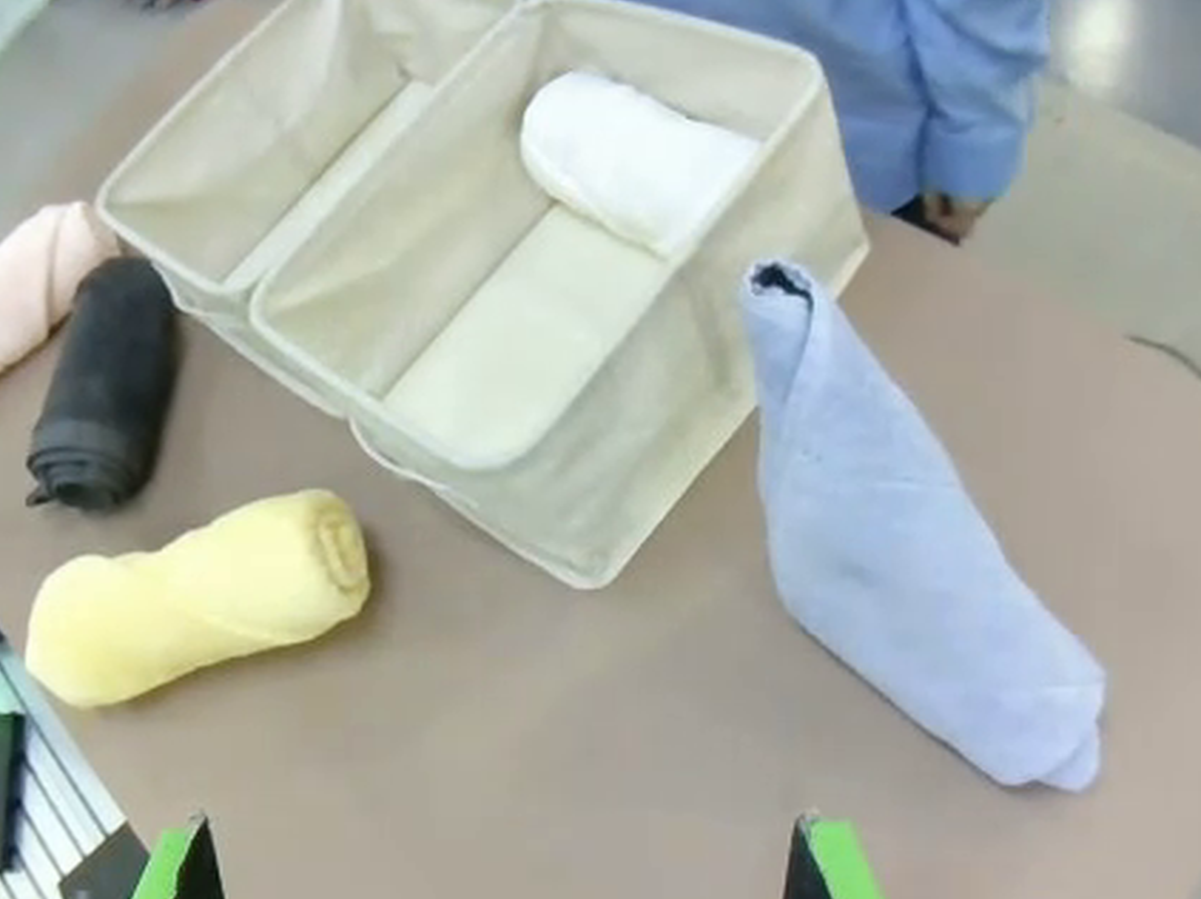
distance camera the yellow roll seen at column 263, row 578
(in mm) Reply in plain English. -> The distance from the camera to the yellow roll seen at column 263, row 578 is 566 millimetres.
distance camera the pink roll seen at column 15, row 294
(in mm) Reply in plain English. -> The distance from the camera to the pink roll seen at column 15, row 294 is 818 millimetres.
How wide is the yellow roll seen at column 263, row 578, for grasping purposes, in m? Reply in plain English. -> Measured across, the yellow roll seen at column 263, row 578 comes to 0.075 metres.
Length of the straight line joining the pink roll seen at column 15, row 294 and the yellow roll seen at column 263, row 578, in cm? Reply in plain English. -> The direct distance between the pink roll seen at column 15, row 294 and the yellow roll seen at column 263, row 578 works out to 45.1 centimetres.
